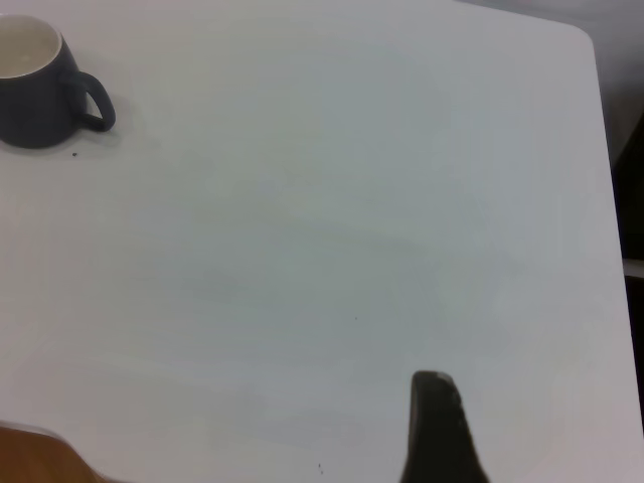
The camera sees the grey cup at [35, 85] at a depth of 50 cm.
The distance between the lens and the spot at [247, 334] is 50 cm.
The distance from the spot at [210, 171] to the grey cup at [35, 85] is 16 cm.
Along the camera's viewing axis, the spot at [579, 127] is 65 cm out.
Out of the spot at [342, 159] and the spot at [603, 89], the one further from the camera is the spot at [603, 89].
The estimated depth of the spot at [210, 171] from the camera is 58 cm.
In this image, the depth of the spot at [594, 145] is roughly 64 cm.
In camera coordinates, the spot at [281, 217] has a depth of 56 cm.
